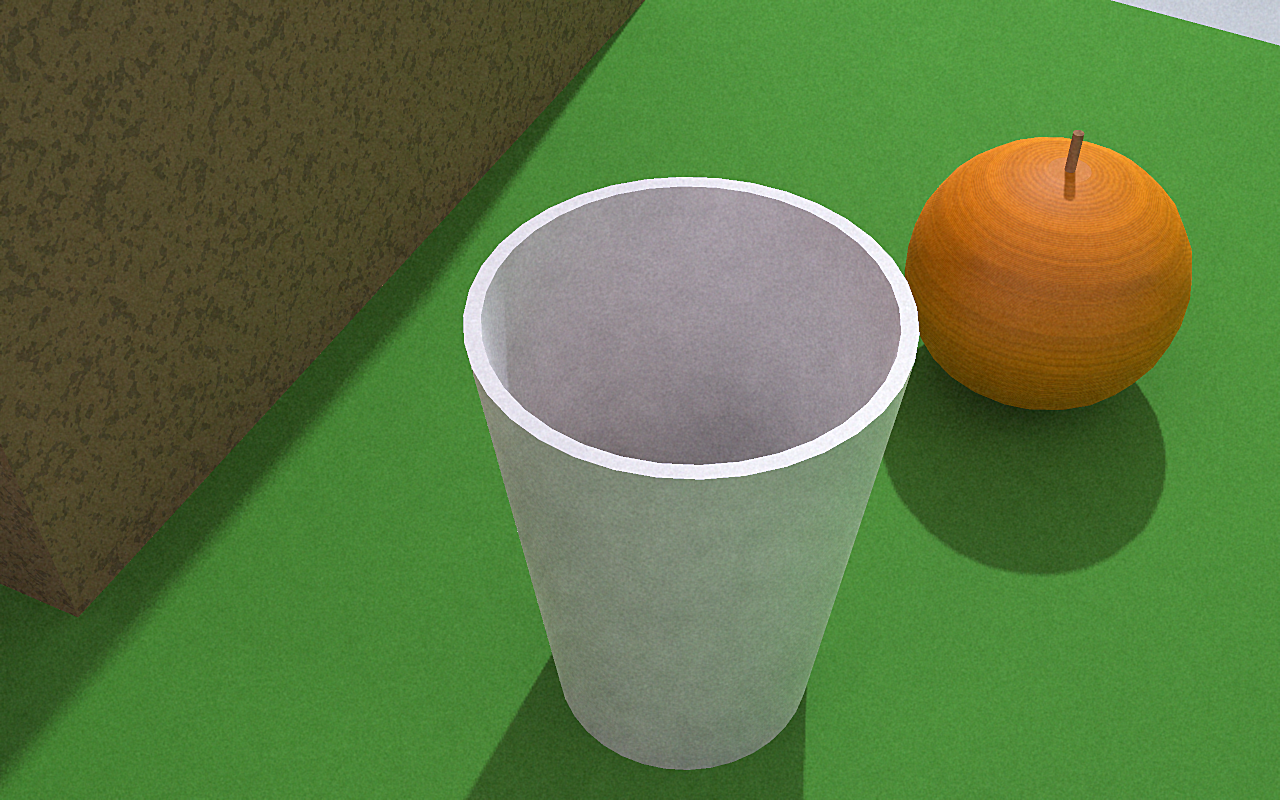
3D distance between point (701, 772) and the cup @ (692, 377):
81 mm
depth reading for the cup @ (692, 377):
305 mm
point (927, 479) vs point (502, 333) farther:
point (927, 479)
